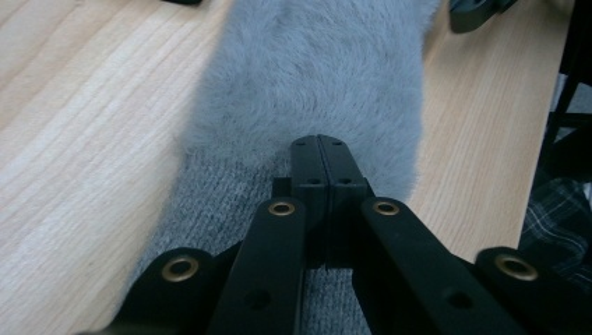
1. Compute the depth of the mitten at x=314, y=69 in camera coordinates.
About 14.3 cm from the camera.
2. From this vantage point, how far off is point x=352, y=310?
9.6 cm, roughly.
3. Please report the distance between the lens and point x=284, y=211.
Estimated at 7.6 cm.
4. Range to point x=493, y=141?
Looks like 17.3 cm.
